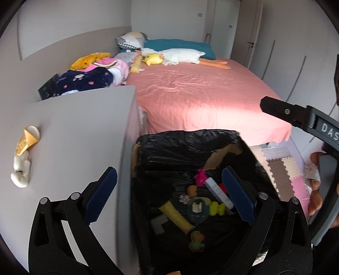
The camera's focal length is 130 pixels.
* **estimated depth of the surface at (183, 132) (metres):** 0.370
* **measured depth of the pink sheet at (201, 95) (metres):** 0.886
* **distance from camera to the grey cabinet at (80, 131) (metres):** 0.232
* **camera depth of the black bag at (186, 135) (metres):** 0.367
